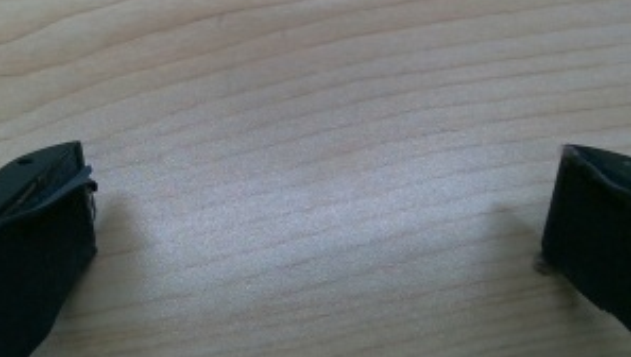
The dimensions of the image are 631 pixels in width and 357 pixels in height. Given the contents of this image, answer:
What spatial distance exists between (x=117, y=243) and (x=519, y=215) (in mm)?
109

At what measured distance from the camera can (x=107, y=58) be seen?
13.6 centimetres

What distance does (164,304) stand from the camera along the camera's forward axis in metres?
0.11

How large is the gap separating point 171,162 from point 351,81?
6.0 cm

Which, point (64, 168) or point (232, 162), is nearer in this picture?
point (64, 168)

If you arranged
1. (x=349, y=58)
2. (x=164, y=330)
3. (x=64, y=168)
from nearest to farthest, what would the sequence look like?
(x=64, y=168)
(x=164, y=330)
(x=349, y=58)

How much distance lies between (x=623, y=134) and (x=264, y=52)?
0.361 ft

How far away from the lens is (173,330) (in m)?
0.11

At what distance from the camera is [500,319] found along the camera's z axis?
122 millimetres

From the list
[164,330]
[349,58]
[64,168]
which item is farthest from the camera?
[349,58]

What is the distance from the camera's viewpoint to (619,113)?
0.15 meters

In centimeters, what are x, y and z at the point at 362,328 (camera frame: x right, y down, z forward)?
(1.1, 3.7, 11.8)

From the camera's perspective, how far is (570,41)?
155 mm

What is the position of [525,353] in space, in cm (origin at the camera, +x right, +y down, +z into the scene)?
(5.1, 4.3, 12.0)

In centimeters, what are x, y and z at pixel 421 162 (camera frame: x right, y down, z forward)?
(3.0, -0.5, 13.5)

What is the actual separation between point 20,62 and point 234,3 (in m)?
0.07

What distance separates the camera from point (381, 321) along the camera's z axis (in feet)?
0.39

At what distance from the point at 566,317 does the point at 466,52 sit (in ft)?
0.27

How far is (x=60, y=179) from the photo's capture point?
0.08 meters

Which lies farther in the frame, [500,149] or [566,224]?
[500,149]

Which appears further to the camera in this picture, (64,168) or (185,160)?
(185,160)

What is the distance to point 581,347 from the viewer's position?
122 millimetres
